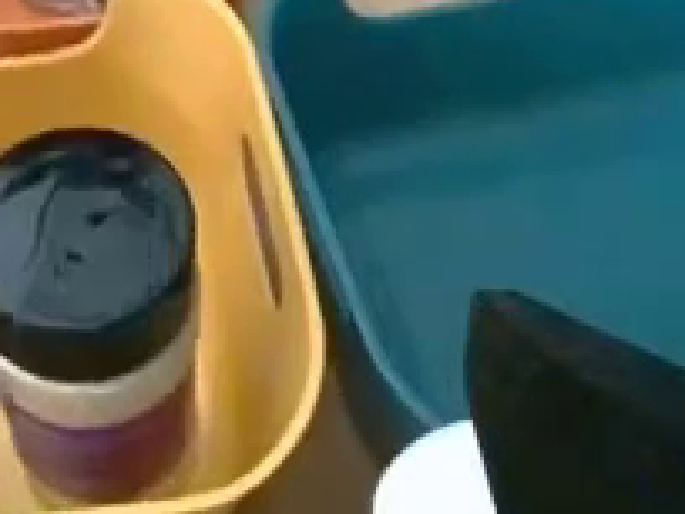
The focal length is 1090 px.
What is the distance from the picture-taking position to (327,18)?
29.9 cm

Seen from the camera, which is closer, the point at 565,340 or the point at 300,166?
the point at 565,340

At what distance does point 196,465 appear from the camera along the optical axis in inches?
11.27

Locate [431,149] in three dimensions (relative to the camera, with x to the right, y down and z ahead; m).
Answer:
(0.026, -0.034, 0.350)

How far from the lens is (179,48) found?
283mm

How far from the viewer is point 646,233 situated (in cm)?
34.3

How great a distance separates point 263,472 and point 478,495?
41 mm

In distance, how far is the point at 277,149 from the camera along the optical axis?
246mm

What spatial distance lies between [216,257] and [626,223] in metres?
0.121

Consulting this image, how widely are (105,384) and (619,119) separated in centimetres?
21.8

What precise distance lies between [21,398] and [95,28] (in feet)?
0.400

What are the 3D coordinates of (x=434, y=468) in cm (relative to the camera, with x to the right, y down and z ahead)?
(1.4, 3.5, 19.4)

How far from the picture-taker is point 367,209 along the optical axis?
33.7 cm

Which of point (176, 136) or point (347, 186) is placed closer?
point (176, 136)

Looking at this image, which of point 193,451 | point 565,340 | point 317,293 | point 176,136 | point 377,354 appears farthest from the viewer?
point 176,136

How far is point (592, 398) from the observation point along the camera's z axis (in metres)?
0.086

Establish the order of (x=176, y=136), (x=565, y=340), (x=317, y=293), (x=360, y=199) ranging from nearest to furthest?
(x=565, y=340) < (x=317, y=293) < (x=176, y=136) < (x=360, y=199)

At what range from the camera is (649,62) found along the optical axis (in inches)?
14.34

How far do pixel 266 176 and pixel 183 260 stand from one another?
63mm

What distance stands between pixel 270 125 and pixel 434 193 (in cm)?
10.3

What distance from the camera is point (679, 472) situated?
0.252 feet

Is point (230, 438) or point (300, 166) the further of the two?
point (230, 438)

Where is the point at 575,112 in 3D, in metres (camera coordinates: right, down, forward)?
(0.071, -0.046, 0.363)
